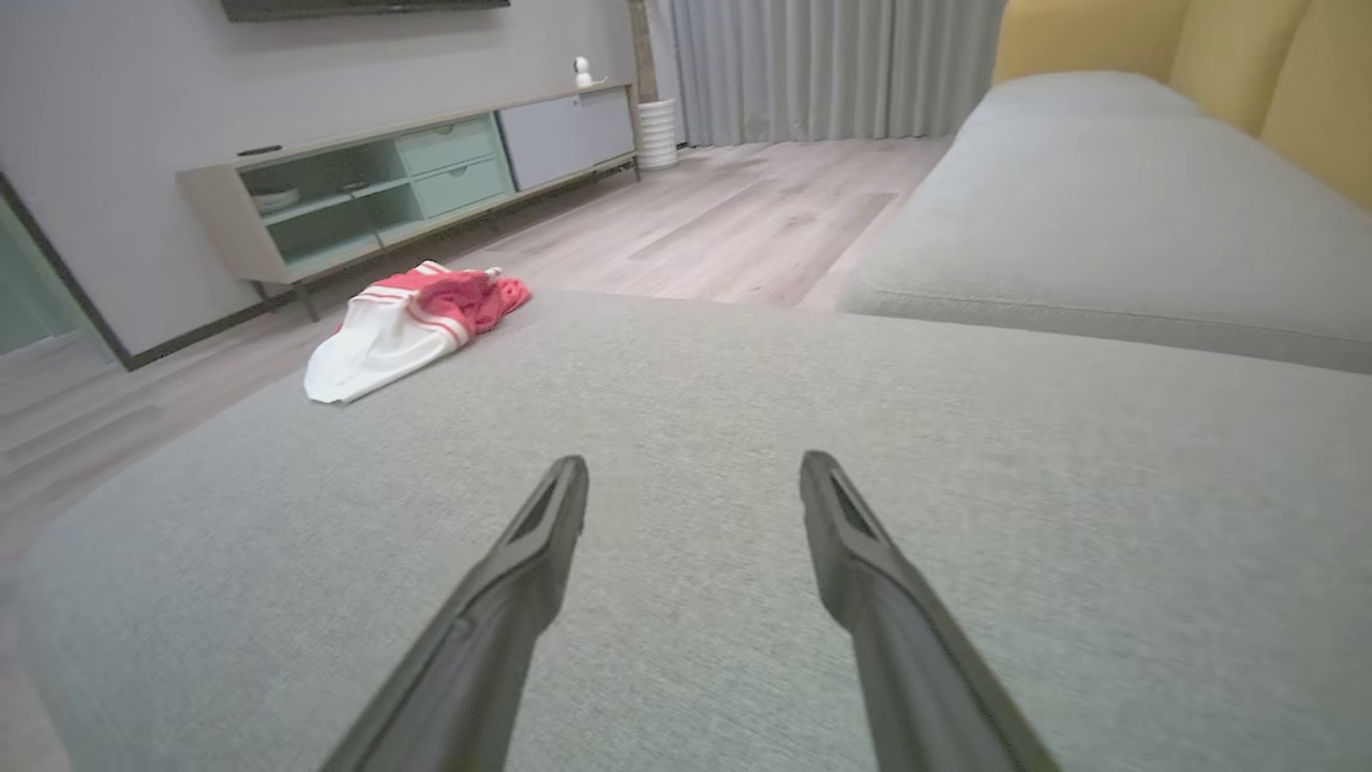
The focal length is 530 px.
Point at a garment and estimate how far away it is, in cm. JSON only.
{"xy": [396, 321], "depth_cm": 43.9}
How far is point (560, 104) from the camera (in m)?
2.37
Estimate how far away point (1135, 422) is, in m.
0.26
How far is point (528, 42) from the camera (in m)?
2.58
